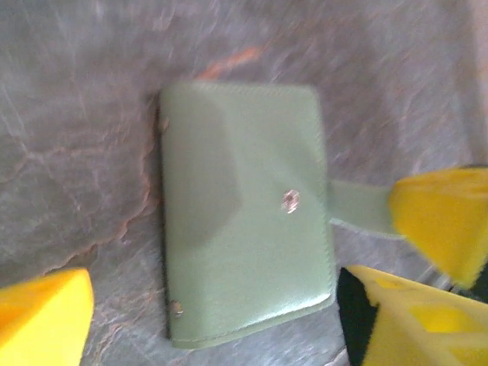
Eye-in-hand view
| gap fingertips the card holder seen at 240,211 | 5 cm |
